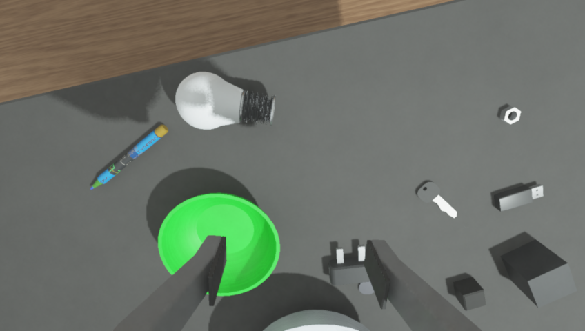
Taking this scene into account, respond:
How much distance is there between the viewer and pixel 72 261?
0.315 metres

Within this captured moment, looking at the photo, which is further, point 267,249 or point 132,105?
point 267,249

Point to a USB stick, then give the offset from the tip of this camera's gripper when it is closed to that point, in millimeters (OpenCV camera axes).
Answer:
[517, 196], offset (215, -15, 135)

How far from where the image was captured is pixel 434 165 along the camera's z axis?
11.58 inches

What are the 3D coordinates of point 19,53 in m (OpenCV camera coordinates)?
(-0.955, -0.392, 1.087)

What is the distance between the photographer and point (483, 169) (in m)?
0.298

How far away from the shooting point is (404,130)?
28.1cm

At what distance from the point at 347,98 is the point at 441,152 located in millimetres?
104

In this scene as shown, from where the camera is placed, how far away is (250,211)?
294 mm

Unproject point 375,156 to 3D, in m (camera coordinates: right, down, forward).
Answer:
(0.077, -0.008, 0.289)

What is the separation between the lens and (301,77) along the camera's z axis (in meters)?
0.261

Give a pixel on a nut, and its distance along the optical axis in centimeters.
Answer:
(513, 116), 27.7 centimeters

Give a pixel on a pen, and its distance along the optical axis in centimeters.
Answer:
(131, 155), 27.0 centimeters

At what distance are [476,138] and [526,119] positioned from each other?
4.7cm

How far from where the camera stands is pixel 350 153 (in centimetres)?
28.6

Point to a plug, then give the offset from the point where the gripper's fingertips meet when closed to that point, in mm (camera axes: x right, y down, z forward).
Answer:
(348, 268), offset (54, 59, 148)

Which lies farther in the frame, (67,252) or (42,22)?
(42,22)

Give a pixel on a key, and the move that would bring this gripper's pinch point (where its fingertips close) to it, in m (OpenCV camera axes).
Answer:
(434, 196), offset (0.136, -0.015, 0.138)

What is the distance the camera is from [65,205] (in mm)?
293

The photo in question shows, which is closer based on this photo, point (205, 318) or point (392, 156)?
point (392, 156)

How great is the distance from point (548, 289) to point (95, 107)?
450 millimetres

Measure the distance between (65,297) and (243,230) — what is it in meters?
0.209

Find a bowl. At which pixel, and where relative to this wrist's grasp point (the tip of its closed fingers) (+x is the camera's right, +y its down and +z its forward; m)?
[222, 219], offset (-0.070, 0.008, 0.137)
